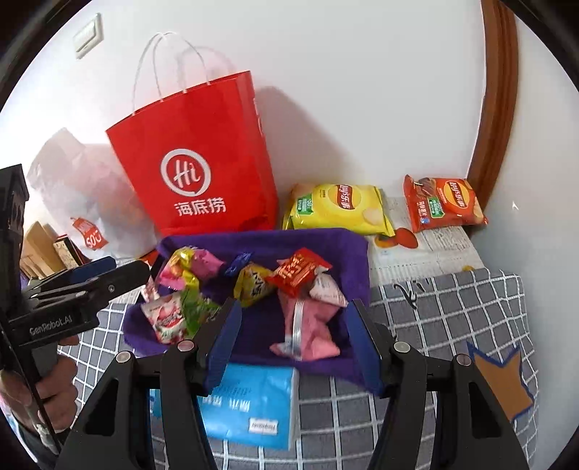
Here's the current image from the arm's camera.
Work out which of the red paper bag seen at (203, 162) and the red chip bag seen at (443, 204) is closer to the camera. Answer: the red paper bag
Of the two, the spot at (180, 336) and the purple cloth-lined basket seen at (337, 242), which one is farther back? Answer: the purple cloth-lined basket seen at (337, 242)
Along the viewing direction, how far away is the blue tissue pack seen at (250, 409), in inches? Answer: roughly 6.4 in
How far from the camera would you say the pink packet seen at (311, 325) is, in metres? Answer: roughly 0.228 m
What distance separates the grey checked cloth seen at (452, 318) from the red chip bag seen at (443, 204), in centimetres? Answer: roughly 22.4 cm
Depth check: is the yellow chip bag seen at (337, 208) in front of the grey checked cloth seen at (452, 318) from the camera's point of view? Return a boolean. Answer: false
